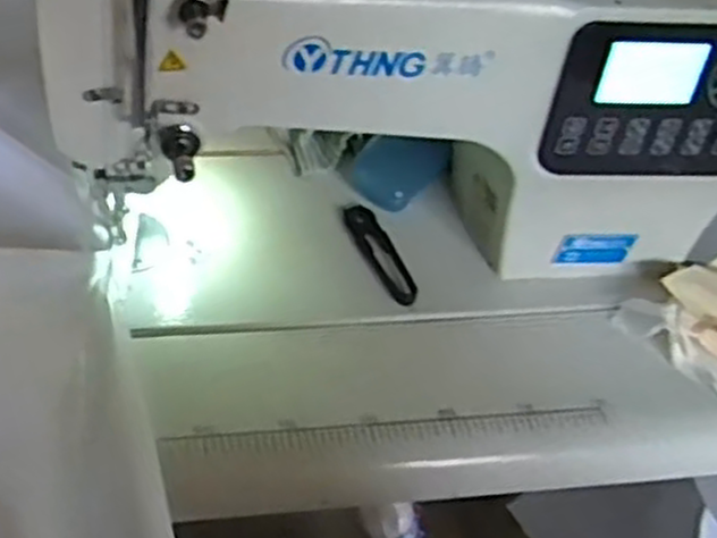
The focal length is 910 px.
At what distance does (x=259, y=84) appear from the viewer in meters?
0.526

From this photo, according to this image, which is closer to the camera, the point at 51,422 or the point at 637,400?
the point at 51,422

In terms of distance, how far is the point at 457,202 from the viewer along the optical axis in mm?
728

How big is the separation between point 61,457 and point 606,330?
38.8 centimetres

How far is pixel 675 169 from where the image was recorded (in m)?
0.614

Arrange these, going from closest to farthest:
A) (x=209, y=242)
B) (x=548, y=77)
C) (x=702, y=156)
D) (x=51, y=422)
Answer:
(x=51, y=422)
(x=548, y=77)
(x=702, y=156)
(x=209, y=242)

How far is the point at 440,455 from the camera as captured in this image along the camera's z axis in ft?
1.926

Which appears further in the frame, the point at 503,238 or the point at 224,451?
the point at 503,238

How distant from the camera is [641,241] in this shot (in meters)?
0.683

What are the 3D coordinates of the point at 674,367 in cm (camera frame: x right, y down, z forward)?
(21.0, 6.4, 65.4)

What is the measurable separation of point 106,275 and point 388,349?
23.3cm

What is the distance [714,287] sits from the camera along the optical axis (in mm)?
688

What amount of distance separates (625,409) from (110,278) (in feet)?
1.191

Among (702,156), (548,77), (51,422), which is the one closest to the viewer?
(51,422)

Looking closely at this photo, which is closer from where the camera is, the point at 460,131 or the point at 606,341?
the point at 460,131

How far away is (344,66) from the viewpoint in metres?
0.522

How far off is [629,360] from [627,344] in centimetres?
1.1

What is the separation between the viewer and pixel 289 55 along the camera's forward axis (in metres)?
0.513

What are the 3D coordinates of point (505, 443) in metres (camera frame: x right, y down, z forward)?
(0.089, 0.108, 0.596)

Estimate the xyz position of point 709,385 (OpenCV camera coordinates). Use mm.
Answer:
(230, 75, 646)

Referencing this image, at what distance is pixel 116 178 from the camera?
0.565 meters

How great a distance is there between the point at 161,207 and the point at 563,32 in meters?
0.342

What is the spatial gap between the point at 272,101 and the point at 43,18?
142 mm
